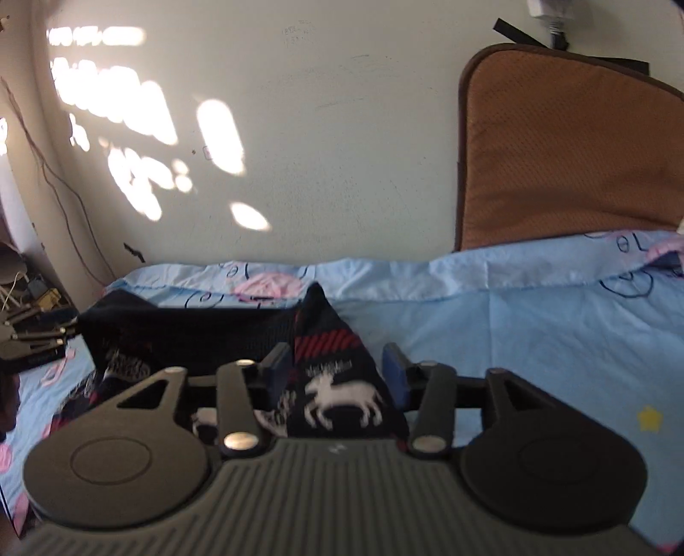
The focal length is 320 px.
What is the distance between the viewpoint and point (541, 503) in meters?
0.034

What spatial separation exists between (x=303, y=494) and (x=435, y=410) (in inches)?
1.59

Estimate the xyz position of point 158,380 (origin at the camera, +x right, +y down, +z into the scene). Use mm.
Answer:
(-53, 29, 79)

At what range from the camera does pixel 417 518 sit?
0.036 metres

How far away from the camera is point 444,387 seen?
0.273 feet

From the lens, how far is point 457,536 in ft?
0.104

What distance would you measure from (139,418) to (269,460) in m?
0.032

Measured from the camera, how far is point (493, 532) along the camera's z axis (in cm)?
3.2

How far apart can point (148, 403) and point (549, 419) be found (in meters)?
0.099

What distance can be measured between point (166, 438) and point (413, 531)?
4.8 centimetres

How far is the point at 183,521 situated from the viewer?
0.106 feet

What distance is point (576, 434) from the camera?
48 mm

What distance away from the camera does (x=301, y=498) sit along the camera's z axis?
0.133 feet

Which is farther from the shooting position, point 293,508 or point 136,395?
point 136,395

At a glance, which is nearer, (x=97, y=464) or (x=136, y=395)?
(x=97, y=464)

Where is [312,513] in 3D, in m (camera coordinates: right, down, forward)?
(-0.004, 0.034, 0.037)
